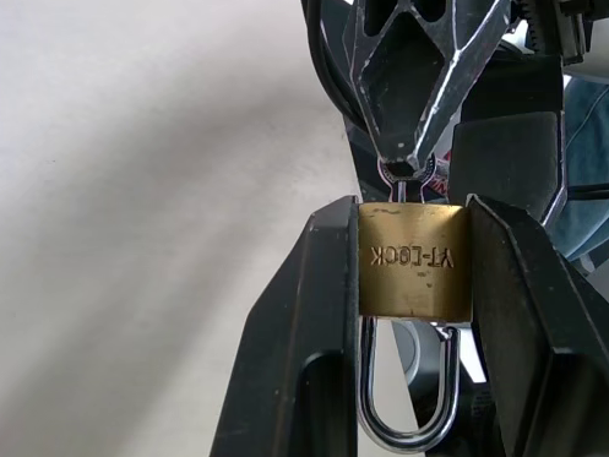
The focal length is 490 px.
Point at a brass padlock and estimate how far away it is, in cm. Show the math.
Pixel: (413, 244)
Endpoints: (414, 203), (414, 317)
Apparent size = 317 - 203 = 114 px
True size: about 2.2 cm
Distance from the camera = focal length * true size / apparent size = 490 * 2.2 / 114 = 9.5 cm
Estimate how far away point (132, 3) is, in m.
0.365
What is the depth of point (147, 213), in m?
0.263
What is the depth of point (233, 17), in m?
0.433
